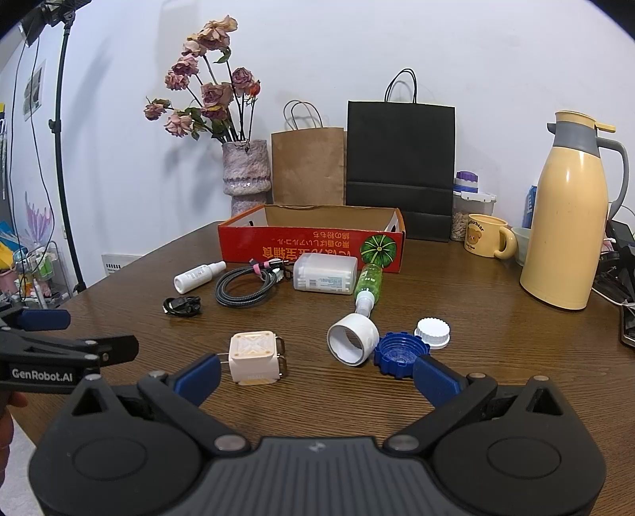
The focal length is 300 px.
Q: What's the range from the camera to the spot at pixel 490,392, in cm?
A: 7.4 centimetres or so.
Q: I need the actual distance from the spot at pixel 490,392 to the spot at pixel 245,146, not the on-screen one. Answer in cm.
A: About 76.2 centimetres apart.
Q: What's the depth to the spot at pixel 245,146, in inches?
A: I'd estimate 26.8 inches.
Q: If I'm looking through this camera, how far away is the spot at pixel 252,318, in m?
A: Maybe 0.360 metres.
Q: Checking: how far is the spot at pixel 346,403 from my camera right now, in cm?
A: It's roughly 23.4 centimetres from the lens.
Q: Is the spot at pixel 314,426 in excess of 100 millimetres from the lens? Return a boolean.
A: True
